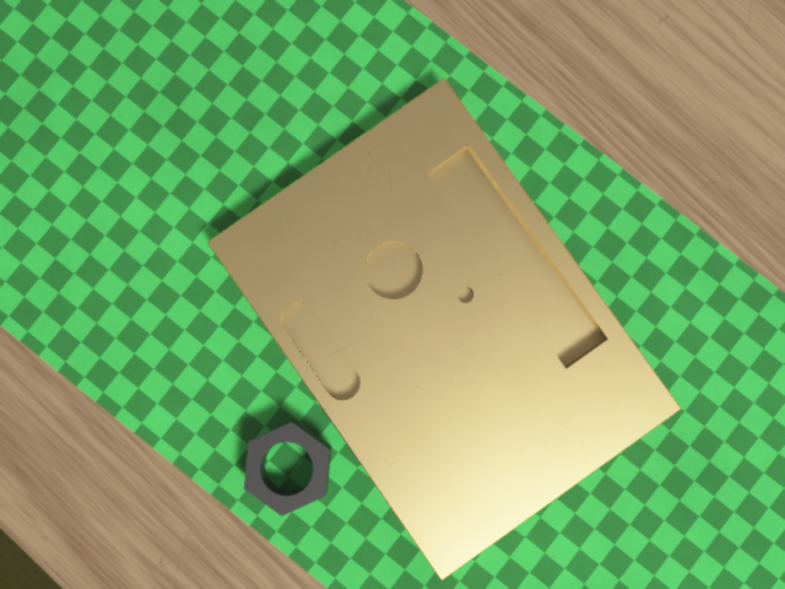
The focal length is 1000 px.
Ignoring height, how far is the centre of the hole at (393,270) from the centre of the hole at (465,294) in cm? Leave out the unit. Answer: 3
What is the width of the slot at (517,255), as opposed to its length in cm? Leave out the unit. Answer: 2
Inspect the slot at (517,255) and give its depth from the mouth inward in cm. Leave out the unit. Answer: 1
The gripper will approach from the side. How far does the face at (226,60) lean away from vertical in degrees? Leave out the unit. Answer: 90
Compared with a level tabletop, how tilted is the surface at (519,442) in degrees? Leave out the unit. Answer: 0
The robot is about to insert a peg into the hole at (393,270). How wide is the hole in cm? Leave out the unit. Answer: 2
